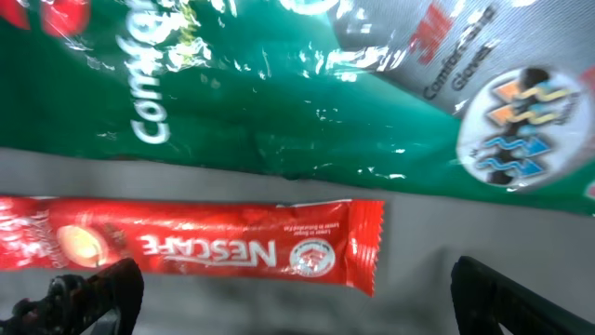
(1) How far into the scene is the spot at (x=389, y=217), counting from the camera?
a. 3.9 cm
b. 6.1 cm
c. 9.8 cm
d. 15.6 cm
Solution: c
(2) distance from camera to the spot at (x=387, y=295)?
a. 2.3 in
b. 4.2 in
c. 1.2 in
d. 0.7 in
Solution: b
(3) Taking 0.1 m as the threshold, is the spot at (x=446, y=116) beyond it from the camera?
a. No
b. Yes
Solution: a
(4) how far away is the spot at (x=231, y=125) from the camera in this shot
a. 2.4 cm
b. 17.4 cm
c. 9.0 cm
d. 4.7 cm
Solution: c
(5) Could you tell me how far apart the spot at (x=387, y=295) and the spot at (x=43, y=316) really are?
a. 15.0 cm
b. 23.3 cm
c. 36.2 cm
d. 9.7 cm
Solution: d
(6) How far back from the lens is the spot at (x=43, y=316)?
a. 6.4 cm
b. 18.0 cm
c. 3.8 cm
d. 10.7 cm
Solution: a
